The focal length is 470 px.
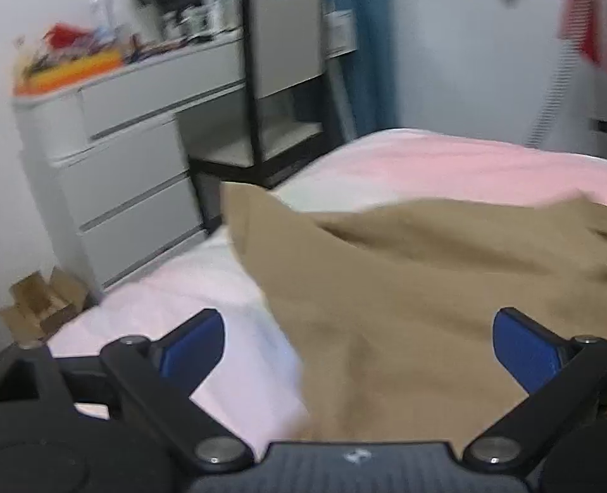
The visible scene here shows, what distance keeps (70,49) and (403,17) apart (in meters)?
1.17

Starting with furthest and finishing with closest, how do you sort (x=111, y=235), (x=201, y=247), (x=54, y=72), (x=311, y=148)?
1. (x=311, y=148)
2. (x=111, y=235)
3. (x=54, y=72)
4. (x=201, y=247)

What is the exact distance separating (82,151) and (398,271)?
899mm

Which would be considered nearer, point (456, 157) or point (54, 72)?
point (456, 157)

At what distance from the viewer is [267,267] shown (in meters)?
0.38

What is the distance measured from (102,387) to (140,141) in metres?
1.11

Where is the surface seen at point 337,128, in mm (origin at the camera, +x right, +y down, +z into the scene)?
(116, -421, 1640)

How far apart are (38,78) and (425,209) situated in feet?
3.16

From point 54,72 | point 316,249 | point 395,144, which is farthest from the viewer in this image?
point 54,72

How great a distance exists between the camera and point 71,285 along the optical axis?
4.105 feet

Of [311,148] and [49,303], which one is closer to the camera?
[49,303]

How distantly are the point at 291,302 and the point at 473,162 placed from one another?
0.914 feet

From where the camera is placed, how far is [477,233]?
1.182 feet

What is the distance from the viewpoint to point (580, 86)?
1236mm

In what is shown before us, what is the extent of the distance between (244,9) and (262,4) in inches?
2.06

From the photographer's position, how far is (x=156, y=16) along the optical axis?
1368 millimetres

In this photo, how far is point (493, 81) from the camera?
1450 mm

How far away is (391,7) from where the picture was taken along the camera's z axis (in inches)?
61.92

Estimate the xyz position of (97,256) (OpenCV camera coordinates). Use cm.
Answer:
(-51.7, 3.3, 110.4)

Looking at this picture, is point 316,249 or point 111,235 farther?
point 111,235

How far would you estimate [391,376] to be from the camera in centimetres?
27.4

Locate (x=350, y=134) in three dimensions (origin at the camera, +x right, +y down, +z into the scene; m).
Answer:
(0.175, -0.426, 1.753)

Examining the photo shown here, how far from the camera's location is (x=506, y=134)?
4.957ft
